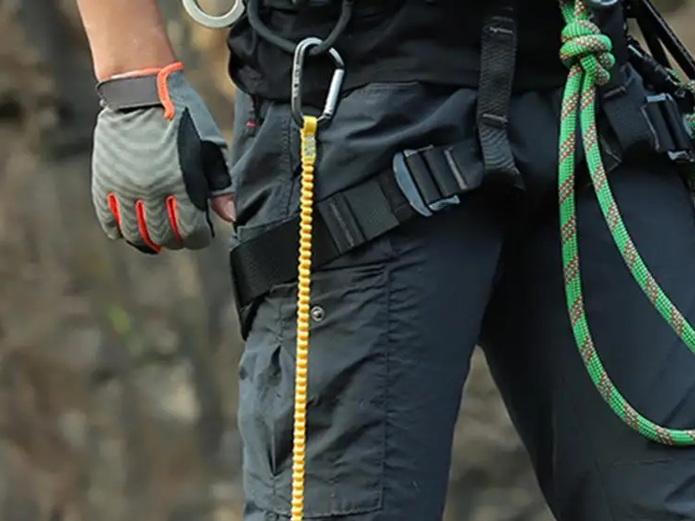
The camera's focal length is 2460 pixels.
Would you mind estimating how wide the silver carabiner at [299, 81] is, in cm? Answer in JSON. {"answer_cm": 5.7}
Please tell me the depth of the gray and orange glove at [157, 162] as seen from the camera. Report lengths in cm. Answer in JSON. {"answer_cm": 267.2}
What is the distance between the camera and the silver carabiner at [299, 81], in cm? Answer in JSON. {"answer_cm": 267.9}
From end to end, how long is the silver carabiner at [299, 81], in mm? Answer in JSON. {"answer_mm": 97}
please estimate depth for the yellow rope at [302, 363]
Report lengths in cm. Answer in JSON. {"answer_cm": 268.7}
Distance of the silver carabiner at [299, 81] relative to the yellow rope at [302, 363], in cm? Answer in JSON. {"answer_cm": 30.7}
